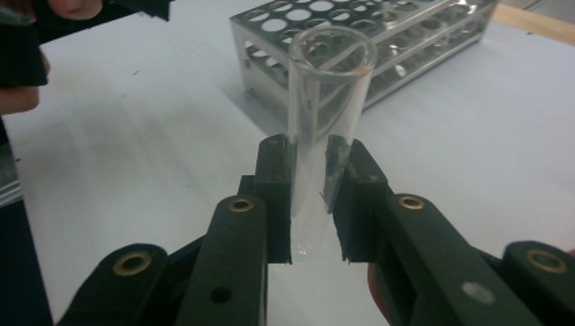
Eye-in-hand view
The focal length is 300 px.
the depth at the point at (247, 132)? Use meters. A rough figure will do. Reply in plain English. Along the camera's viewing axis, the point at (247, 132) is 0.26 meters out.
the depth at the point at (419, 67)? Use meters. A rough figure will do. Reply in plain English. Along the camera's viewing axis, the point at (419, 67) is 0.28 meters out.
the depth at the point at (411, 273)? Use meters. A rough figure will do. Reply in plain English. Along the camera's viewing axis, the point at (411, 273) is 0.06 meters out.
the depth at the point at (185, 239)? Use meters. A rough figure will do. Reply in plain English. Along the camera's viewing axis, the point at (185, 239) is 0.20 meters out.
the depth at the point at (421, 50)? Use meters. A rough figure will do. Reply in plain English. Along the camera's viewing axis, the point at (421, 50) is 0.27 meters out.
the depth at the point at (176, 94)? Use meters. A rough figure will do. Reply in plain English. Along the camera's viewing axis, the point at (176, 94) is 0.30 meters out.
